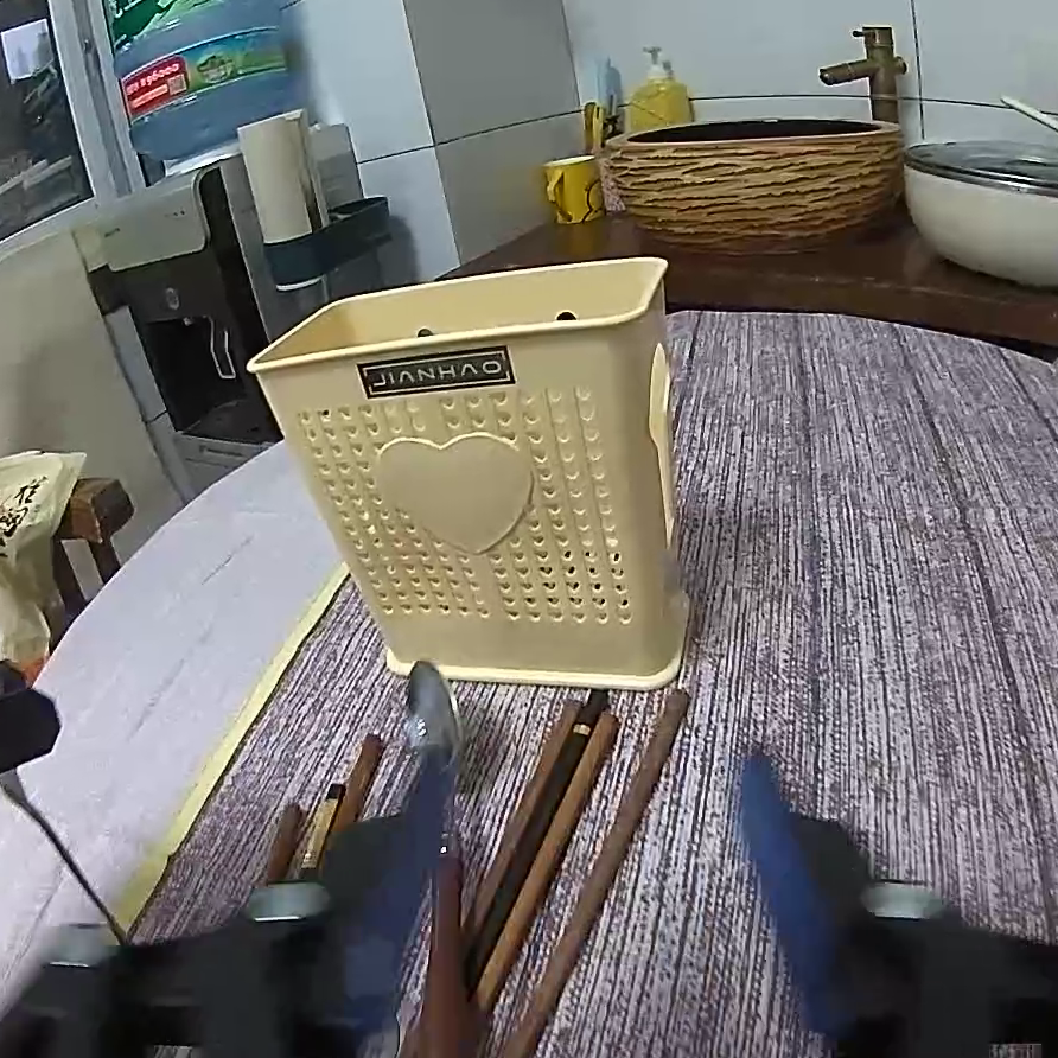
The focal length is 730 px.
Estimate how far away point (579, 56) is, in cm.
104.6
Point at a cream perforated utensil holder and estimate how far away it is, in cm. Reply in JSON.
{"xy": [475, 429], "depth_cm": 23.1}
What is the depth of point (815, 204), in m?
0.707
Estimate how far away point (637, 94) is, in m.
0.999
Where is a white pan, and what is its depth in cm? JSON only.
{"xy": [1008, 210], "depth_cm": 55.0}
